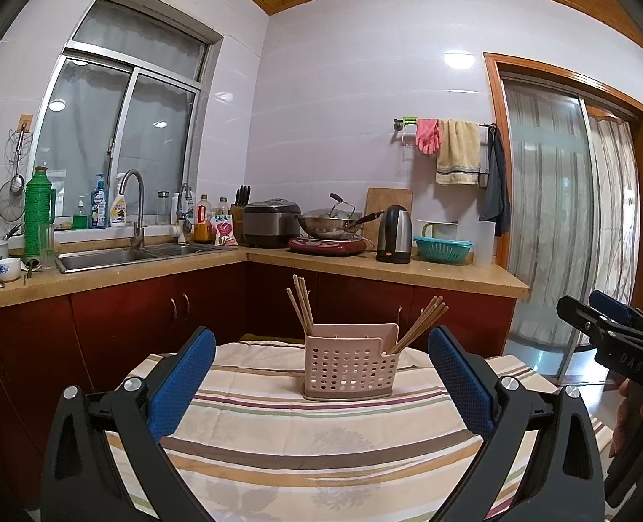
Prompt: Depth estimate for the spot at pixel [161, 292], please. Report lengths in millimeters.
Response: Approximately 744 mm.

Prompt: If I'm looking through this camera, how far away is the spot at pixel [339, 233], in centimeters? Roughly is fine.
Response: Approximately 119 cm.

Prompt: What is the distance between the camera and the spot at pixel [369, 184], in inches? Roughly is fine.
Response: Approximately 56 in.

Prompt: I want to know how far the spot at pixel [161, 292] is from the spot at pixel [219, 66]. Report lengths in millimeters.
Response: Approximately 1613 mm.

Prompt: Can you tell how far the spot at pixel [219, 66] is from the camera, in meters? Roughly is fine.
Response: Approximately 1.35 m.

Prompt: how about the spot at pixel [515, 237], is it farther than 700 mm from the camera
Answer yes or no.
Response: Yes.

